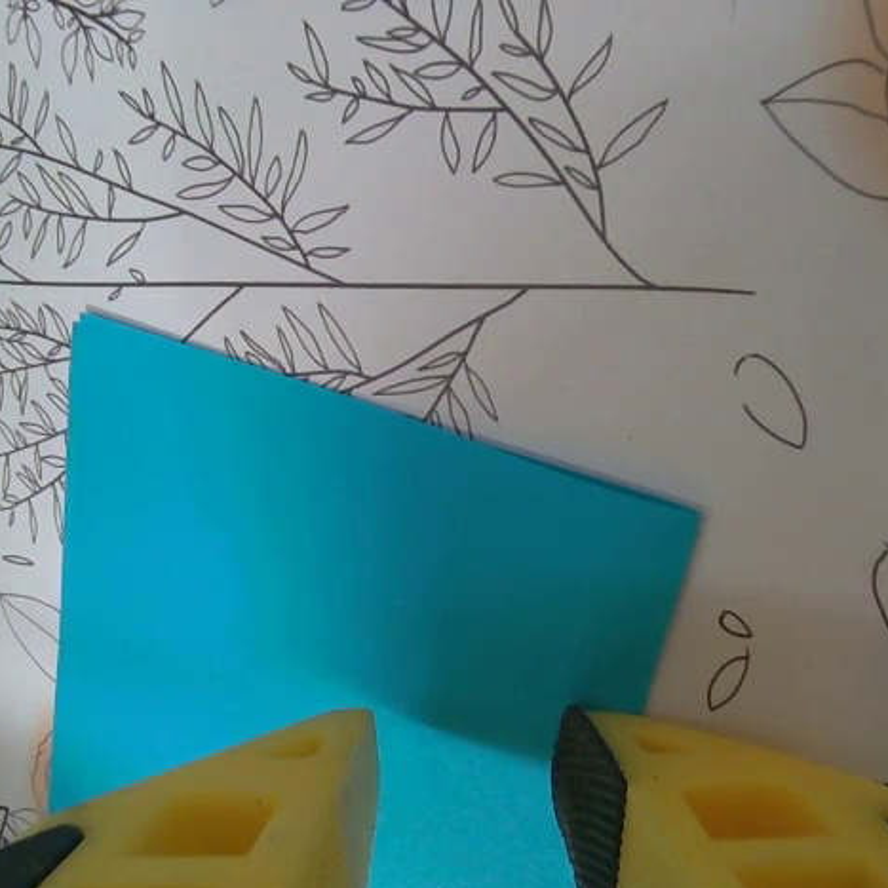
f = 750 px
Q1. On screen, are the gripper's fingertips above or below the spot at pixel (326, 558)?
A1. below

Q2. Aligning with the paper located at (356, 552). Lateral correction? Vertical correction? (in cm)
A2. left 1.7, then up 1.8

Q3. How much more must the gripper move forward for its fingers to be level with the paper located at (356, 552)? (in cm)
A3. 1.5

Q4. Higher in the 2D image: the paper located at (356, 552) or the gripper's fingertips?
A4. the paper located at (356, 552)

